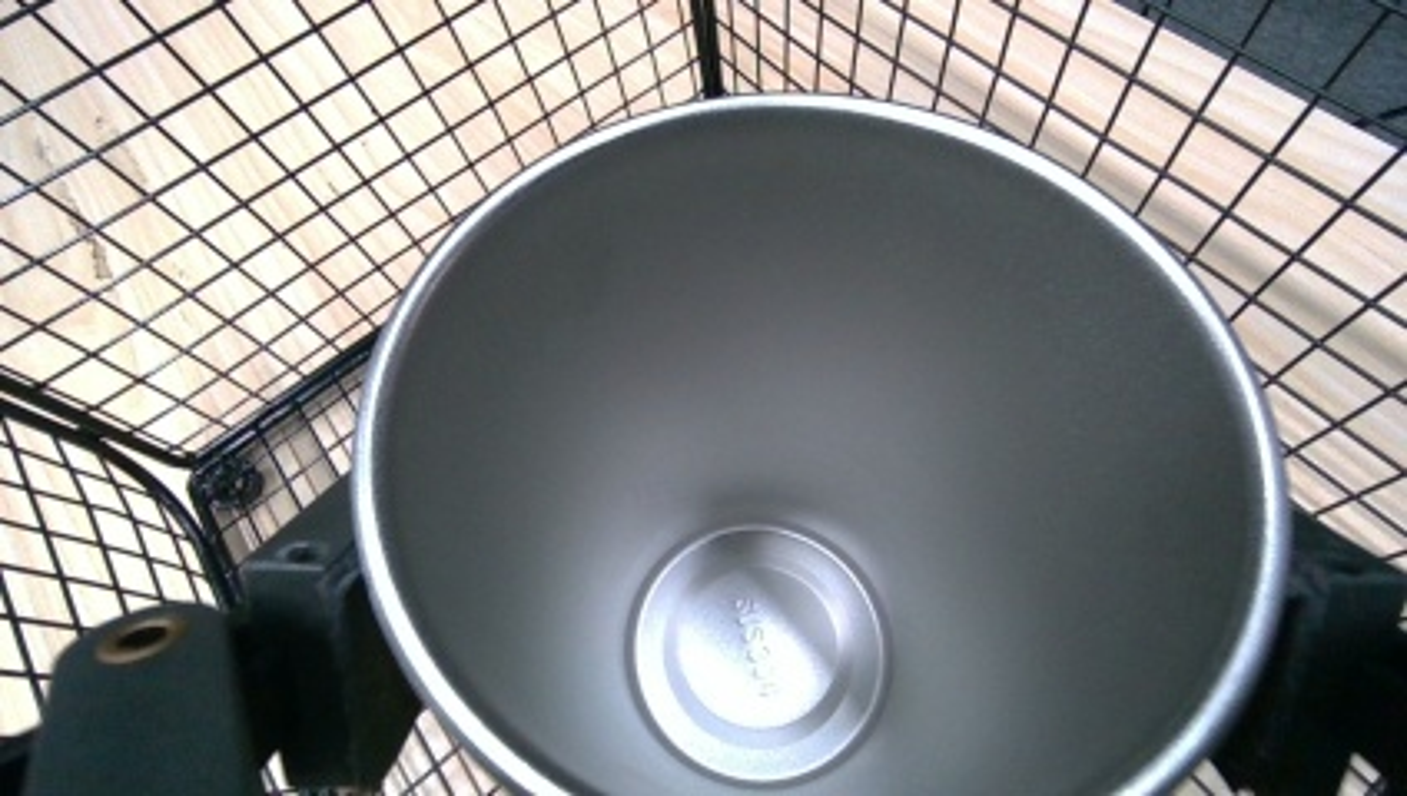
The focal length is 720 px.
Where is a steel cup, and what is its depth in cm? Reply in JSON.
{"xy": [798, 449], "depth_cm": 12.0}
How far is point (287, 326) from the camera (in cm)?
24.0
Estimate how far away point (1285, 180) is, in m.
0.216
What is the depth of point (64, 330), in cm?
24.9
